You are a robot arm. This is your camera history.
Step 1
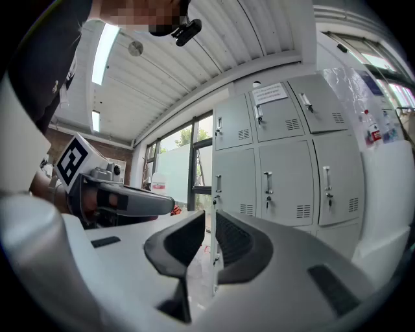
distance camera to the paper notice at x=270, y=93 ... 51.0 centimeters.
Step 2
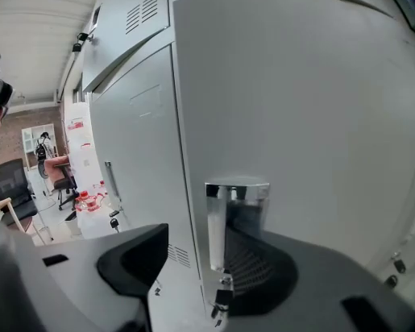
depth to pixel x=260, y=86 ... 9.4 centimeters.
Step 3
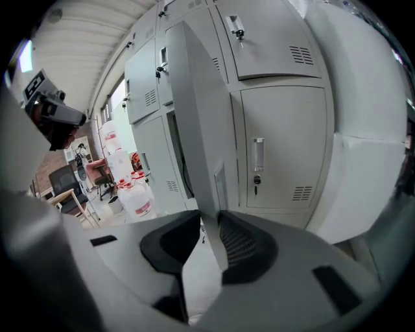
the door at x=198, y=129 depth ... 8.1 centimeters.
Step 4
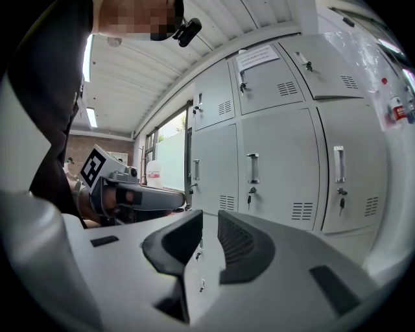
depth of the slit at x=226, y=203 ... 40.3 centimeters.
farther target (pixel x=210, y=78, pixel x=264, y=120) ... Pixel x=210, y=78.
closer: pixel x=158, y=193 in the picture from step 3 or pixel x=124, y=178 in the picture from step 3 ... Pixel x=158, y=193 in the picture from step 3.
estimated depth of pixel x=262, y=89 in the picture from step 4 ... 32.8 centimeters.
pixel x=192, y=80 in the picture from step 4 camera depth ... 143.8 centimeters.
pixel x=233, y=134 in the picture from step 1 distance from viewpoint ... 62.4 centimeters.
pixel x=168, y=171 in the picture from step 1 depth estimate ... 239.4 centimeters.
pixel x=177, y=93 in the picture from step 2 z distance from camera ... 12.4 centimeters.
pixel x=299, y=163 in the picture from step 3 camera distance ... 24.5 centimeters.
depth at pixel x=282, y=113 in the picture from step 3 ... 22.1 centimeters.
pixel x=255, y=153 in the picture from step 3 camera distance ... 29.2 centimeters.
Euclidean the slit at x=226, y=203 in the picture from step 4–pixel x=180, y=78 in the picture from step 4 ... 223.2 centimeters.
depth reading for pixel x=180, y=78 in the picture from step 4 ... 151.3 centimeters.
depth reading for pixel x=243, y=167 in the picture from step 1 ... 54.4 centimeters.
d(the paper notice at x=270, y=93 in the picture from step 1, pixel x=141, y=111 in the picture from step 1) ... 301.1 centimeters.
